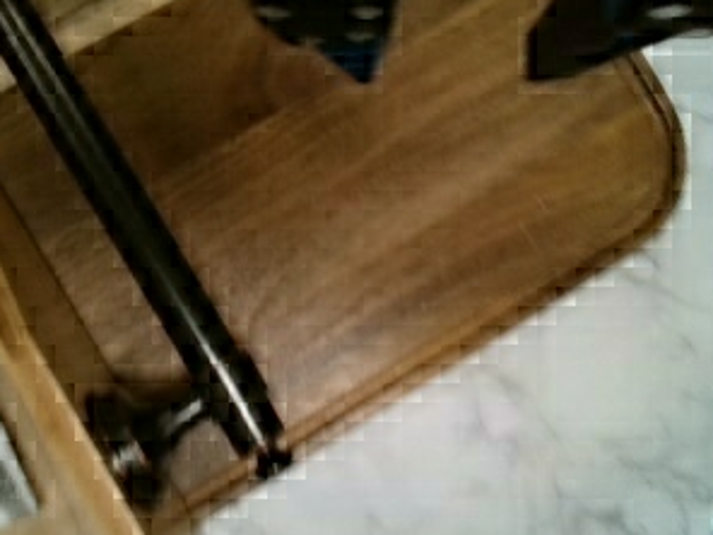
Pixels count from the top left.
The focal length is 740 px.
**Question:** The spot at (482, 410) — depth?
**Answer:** 38.4 cm.

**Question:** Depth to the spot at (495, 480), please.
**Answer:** 38.2 cm.

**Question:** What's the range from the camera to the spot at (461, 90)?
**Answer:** 37.8 cm.

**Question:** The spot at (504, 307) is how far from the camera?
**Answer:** 37.2 cm.

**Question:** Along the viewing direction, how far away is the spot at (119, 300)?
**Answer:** 34.8 cm.

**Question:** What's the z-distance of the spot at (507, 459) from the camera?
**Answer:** 38.4 cm.

